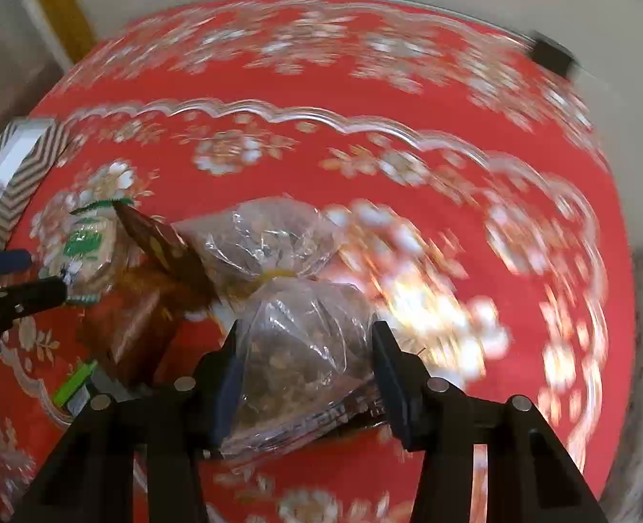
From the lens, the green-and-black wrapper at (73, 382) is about 3.9 in away.
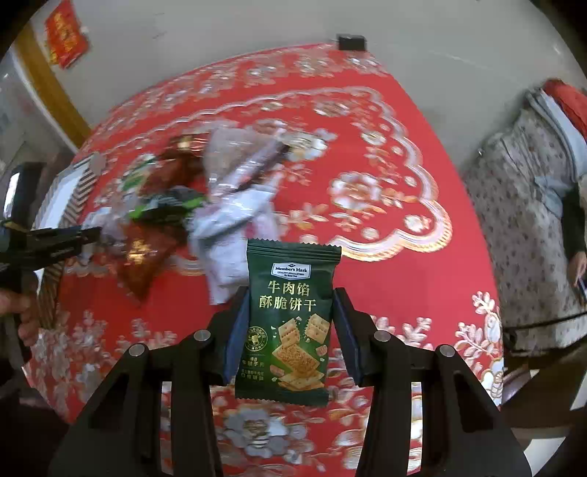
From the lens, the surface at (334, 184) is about 8.1 in away.
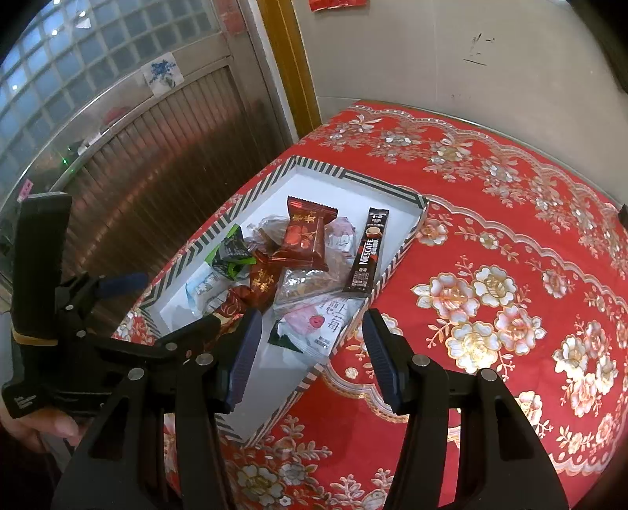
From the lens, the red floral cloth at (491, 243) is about 9.7 in away.
